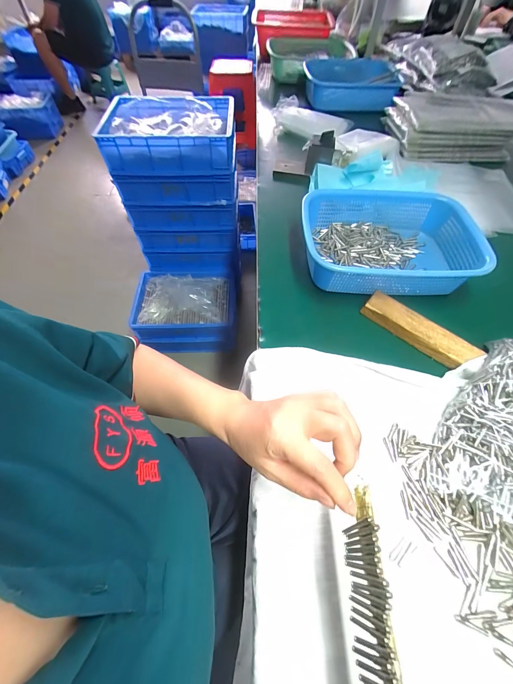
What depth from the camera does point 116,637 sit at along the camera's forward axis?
16.1cm

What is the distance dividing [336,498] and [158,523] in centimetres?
13.0

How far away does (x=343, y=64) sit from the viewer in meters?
0.83

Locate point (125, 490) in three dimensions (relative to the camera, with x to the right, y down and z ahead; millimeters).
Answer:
(-90, 101, 193)

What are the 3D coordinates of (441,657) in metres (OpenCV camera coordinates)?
(0.163, 0.278, 0.249)

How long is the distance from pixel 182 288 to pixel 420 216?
0.90m

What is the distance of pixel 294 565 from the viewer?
281mm

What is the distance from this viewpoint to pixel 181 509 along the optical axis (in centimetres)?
22.1

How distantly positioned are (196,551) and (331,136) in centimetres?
73.9

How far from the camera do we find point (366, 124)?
77.6 cm

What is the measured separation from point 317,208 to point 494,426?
1.382 ft

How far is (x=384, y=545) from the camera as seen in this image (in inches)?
11.57

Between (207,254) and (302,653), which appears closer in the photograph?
(302,653)

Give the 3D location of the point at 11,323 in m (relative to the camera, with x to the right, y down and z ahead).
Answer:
(-0.152, -0.011, 0.176)

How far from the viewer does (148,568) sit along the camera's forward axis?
0.613 ft

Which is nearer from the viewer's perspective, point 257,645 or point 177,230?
point 257,645

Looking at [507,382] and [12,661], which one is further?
[507,382]

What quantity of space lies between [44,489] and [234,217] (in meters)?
1.06

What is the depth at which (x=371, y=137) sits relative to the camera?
69.7 cm

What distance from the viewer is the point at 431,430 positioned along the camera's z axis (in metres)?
0.35

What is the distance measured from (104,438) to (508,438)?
16.19 inches

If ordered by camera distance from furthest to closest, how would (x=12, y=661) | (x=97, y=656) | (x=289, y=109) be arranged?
(x=289, y=109) > (x=97, y=656) > (x=12, y=661)

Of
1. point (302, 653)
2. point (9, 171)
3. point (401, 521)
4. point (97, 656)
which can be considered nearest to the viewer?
point (97, 656)
